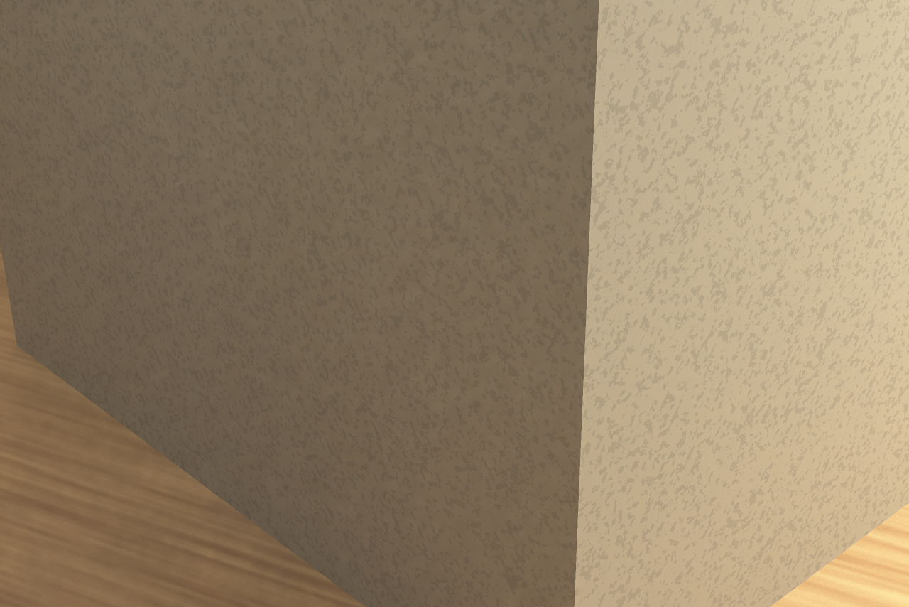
How far does the spot at pixel <238, 217> lie from the point of view of this shot (cm)? No need to be exact.
It's roughly 46 centimeters from the lens.
I need to know: is the spot at pixel <581, 73> nearer the camera than the spot at pixel <462, 388> is?
yes
The spot at pixel <236, 25> is how far from the camera (cm)? No need to be exact.
43 centimeters.
Let me know whether the spot at pixel <743, 117> is farther from the camera than 30 centimeters.
yes
